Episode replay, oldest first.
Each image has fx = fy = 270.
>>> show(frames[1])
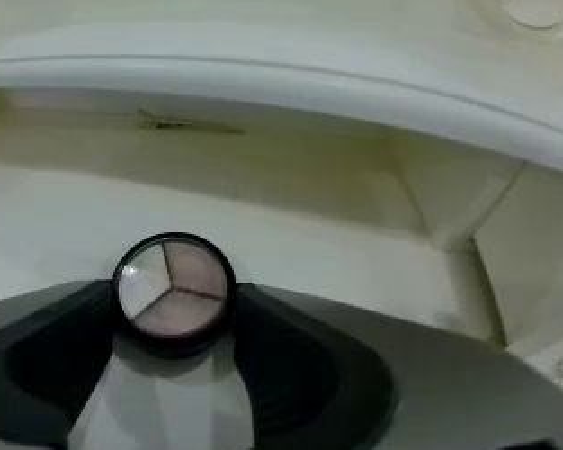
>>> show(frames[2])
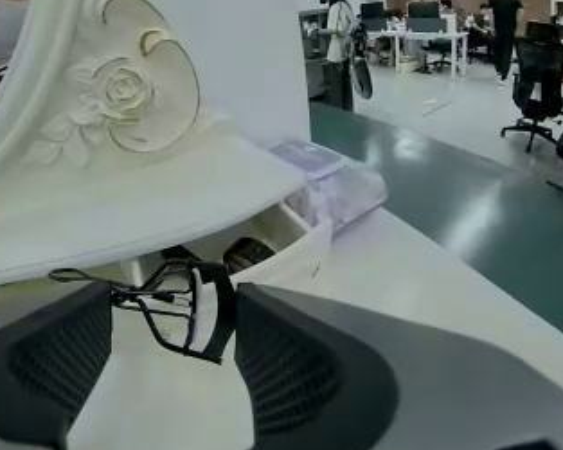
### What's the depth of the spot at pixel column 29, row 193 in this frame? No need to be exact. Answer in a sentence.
That's 22 cm.

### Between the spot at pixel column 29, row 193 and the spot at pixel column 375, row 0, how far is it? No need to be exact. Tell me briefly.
roughly 593 cm

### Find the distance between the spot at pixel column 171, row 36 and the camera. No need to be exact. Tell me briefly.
21 cm from the camera.

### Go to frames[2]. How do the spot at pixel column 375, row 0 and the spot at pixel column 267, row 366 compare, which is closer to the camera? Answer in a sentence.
The nearer one is the spot at pixel column 267, row 366.

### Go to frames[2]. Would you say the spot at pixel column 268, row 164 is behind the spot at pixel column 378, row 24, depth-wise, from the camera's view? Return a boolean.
false

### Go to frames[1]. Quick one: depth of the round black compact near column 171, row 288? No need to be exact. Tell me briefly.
Close to 10 cm.

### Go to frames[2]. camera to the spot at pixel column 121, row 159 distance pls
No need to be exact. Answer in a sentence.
It's roughly 26 cm from the lens.

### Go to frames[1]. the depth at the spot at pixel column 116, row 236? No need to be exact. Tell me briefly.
Looks like 12 cm.

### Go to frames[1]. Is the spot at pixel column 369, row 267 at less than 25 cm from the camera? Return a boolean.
true

